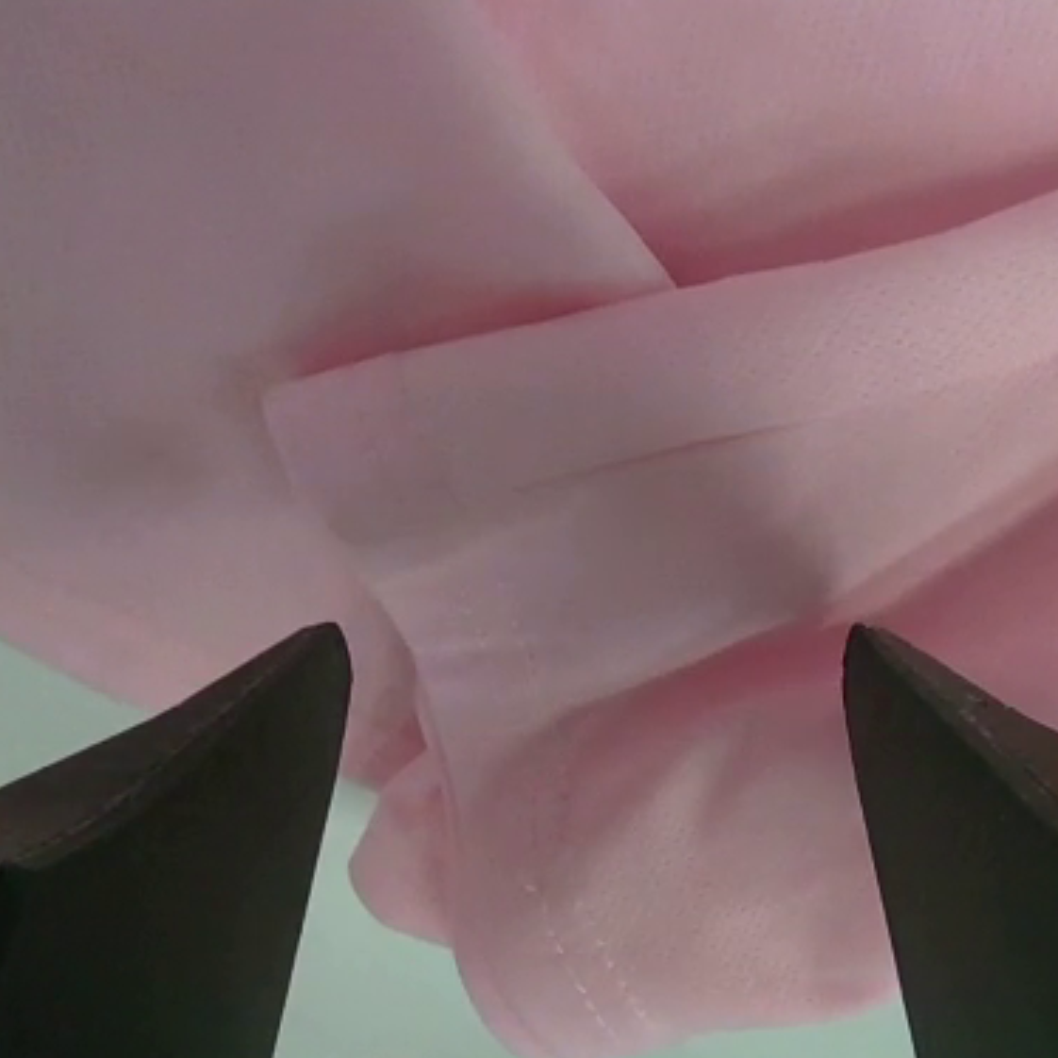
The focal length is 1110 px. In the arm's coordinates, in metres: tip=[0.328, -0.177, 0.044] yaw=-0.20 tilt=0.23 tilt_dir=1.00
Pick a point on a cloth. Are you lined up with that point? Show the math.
Cloth: pixel (581, 264)
Spot straight below the gripper: (581, 559)
Gap right in the picture ≈ 0.001 m
Gap up in the picture ≈ 0.044 m
Picture right, in the arm's axes = (cos(yaw), sin(yaw)) = (cos(-0.20), sin(-0.20)) = (0.980, -0.199)
Picture up, in the arm's axes = (-sin(yaw), cos(yaw)) = (0.199, 0.980)
Move = gap right × picture right + gap up × picture up = 0.001 × (0.980, -0.199) + 0.044 × (0.199, 0.980) = (0.010, 0.043) m
Target = tip + move = (0.328, -0.177) + (0.010, 0.043) = (0.338, -0.134) m
Distance to move = √(0.010² + 0.043²) = 0.044 m
Lined up (within 0.02 m)? 0.044 ≥ 0.02, so no
